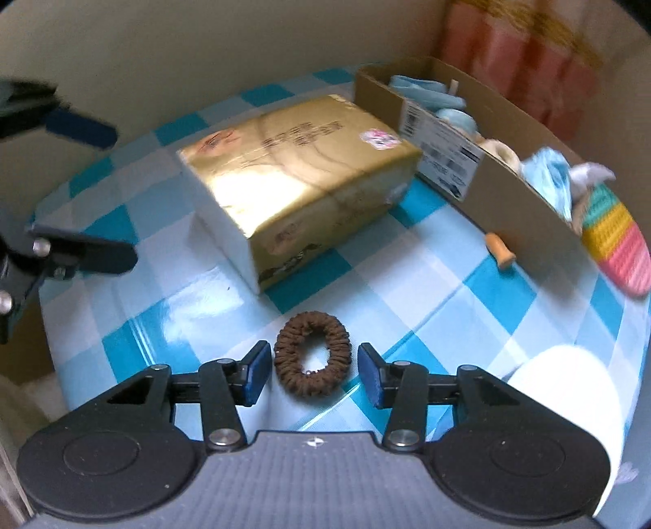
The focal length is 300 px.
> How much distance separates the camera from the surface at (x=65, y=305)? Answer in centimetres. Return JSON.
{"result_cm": 17.1}
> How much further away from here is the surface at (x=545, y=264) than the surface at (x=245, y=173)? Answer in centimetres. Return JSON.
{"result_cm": 3.2}
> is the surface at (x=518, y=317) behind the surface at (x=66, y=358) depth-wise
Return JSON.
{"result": true}
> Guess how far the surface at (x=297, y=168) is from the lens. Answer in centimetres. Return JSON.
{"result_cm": 15.8}
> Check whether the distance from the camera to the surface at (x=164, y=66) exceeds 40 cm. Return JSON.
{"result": false}
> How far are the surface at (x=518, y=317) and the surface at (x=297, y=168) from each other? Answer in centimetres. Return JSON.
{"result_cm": 18.7}
